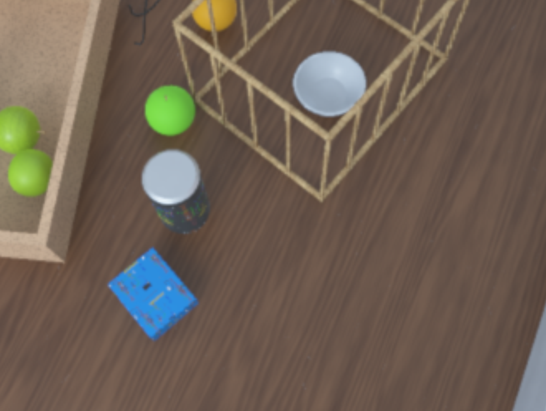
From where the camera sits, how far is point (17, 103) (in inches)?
37.81

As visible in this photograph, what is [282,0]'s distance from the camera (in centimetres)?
101.0

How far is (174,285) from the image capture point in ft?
2.774

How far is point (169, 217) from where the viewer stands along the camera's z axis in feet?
2.738

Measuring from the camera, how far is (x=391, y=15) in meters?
0.997

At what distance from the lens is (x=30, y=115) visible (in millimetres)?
901

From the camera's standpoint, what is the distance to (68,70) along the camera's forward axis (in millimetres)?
976

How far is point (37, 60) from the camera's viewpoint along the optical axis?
98.3cm

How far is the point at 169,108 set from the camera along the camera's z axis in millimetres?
890
